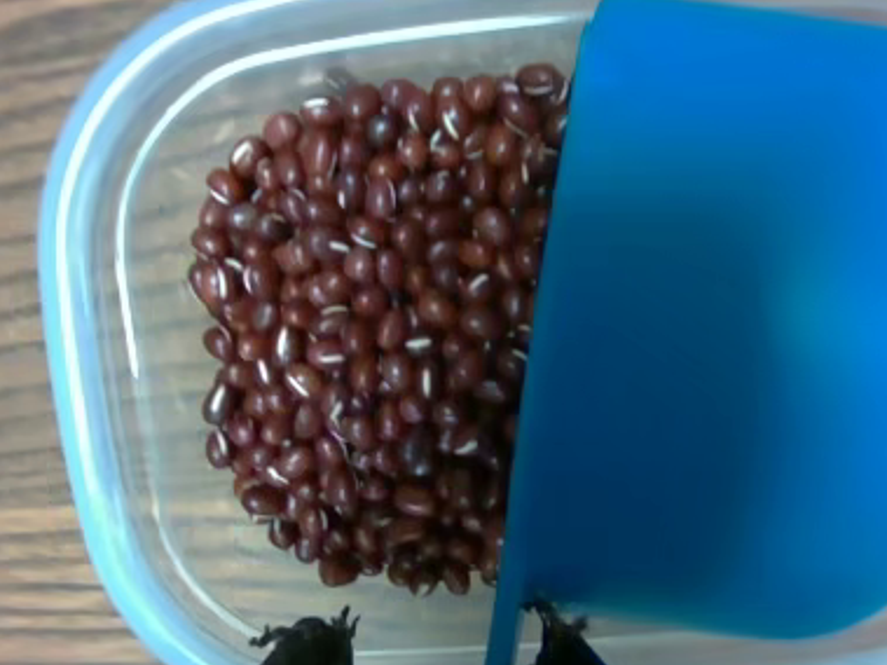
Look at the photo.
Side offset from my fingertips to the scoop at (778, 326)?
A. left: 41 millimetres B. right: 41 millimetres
B.
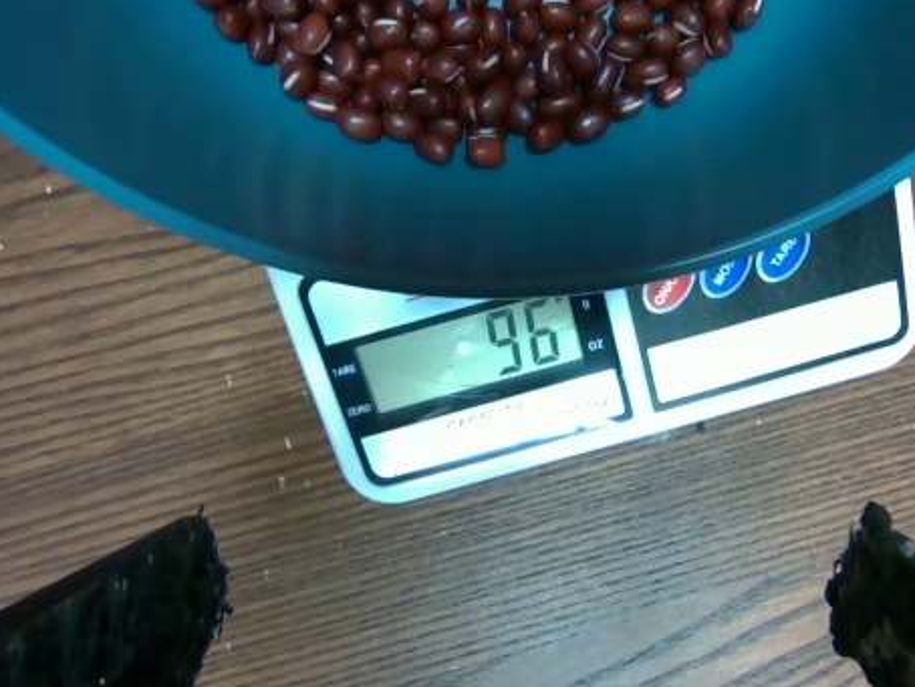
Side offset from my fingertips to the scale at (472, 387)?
Left: 17 millimetres.
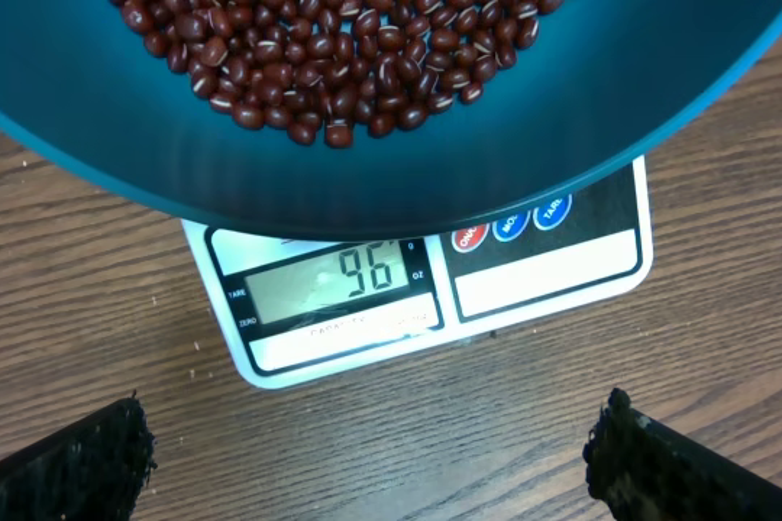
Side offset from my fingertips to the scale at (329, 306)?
Left: 17 millimetres.
